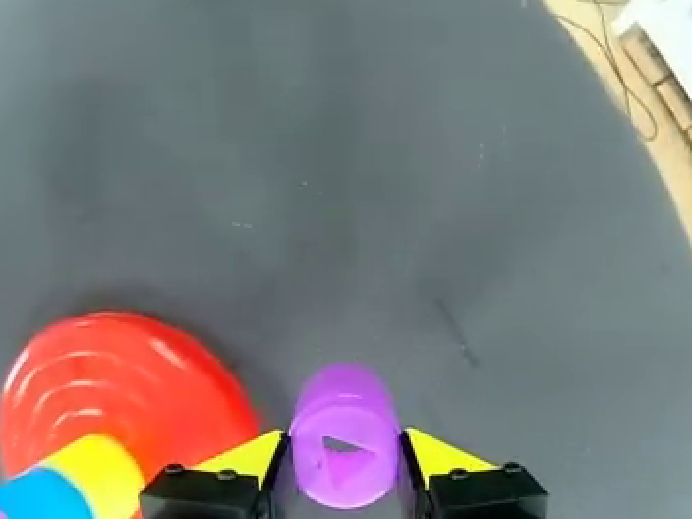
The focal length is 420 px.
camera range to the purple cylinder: 103 millimeters
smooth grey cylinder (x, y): not in view
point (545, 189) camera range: 224 millimeters
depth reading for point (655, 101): 1056 millimeters
